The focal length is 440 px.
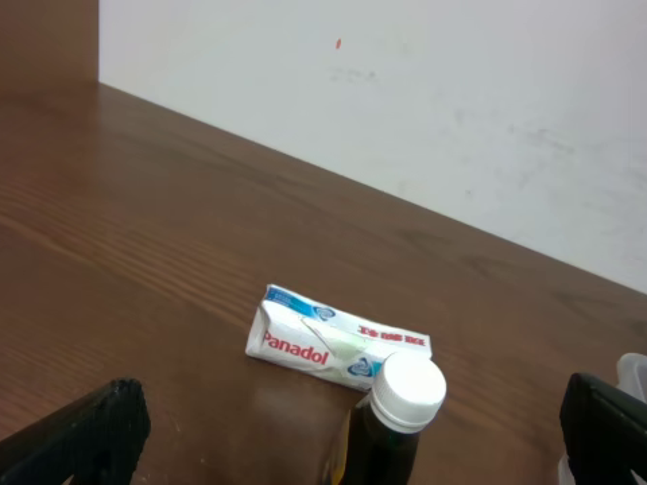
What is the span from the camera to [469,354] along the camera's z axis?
382mm

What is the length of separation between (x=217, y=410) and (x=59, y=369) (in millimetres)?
99

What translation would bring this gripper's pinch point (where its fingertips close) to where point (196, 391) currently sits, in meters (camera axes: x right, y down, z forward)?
(-0.086, 0.062, 0.190)

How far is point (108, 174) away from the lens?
48.2 centimetres

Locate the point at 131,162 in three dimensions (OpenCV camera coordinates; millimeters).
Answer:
(-222, -93, 517)

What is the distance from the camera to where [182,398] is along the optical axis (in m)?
0.278

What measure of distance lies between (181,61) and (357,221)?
14.25 inches

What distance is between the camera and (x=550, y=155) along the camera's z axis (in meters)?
0.539

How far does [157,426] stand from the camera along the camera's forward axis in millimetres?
259

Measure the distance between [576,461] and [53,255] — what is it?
38.2 centimetres

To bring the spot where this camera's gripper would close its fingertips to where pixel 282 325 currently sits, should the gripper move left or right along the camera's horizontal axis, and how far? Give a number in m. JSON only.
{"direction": "left", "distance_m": 0.031}

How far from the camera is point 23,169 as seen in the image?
45.0 centimetres

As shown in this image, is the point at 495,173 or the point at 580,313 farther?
the point at 495,173

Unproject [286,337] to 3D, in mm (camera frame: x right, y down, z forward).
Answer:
(-25, 65, 300)

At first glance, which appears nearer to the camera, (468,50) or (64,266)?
(64,266)

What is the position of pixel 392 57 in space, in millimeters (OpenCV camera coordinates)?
(88, -235, 550)

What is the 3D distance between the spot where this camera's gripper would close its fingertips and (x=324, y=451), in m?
0.201

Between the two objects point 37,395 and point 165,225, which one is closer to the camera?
point 37,395

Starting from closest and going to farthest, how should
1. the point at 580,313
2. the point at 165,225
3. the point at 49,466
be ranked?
the point at 49,466
the point at 165,225
the point at 580,313

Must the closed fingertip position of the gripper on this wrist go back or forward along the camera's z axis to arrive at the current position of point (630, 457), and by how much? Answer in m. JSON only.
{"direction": "back", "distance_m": 0.024}

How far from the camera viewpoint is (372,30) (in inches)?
21.41

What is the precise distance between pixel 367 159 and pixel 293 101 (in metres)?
0.132

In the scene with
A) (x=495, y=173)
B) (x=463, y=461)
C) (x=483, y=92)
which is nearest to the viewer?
(x=463, y=461)

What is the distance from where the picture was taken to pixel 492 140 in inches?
21.78

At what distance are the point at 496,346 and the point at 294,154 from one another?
1.300ft

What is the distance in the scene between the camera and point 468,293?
0.466m

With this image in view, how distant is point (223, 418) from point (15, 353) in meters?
0.134
